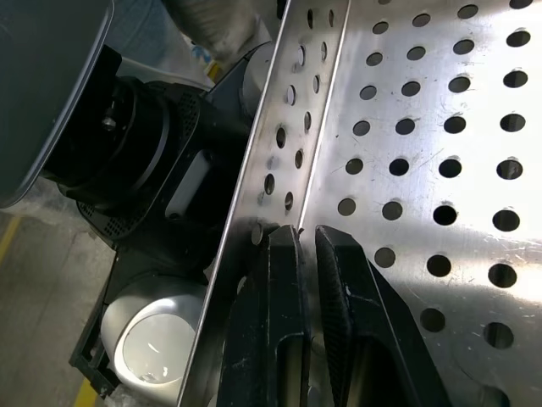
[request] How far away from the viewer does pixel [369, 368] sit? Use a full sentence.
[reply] Along the camera's viewing axis, pixel [369, 368] is 0.06 m out.
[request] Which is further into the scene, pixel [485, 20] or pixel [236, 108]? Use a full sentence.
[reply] Between pixel [236, 108] and pixel [485, 20], the one that lies farther from the camera is pixel [236, 108].
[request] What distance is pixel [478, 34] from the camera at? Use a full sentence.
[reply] Pixel [478, 34] lies at roughly 0.12 m from the camera.
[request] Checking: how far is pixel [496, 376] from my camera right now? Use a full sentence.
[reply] The image puts pixel [496, 376] at a depth of 0.09 m.
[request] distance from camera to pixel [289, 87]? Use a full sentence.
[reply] Looking through the camera, pixel [289, 87] is about 0.10 m away.
